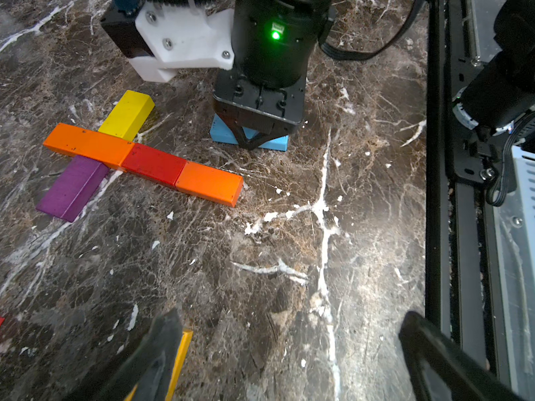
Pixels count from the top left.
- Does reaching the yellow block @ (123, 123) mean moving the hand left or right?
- Left.
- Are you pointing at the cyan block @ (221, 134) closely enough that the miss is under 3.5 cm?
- No.
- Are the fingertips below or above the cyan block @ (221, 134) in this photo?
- Below.
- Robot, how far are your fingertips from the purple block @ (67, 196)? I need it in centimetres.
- 24.3 cm.
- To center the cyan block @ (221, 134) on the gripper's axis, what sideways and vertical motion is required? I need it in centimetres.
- 7.1 cm to the left and 3.1 cm up.
